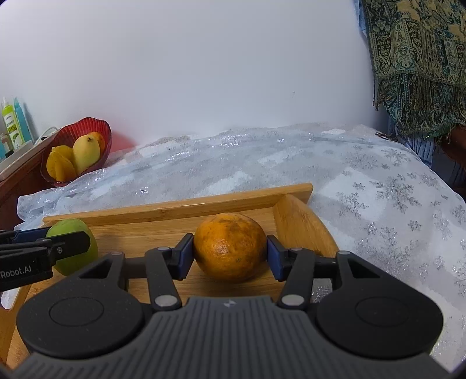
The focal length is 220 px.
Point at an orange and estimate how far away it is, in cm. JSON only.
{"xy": [230, 244], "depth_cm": 11.9}
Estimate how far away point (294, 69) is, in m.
0.47
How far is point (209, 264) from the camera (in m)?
0.12
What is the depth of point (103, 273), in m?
0.07
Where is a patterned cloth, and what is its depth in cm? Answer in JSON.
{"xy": [386, 208], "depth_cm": 20.0}
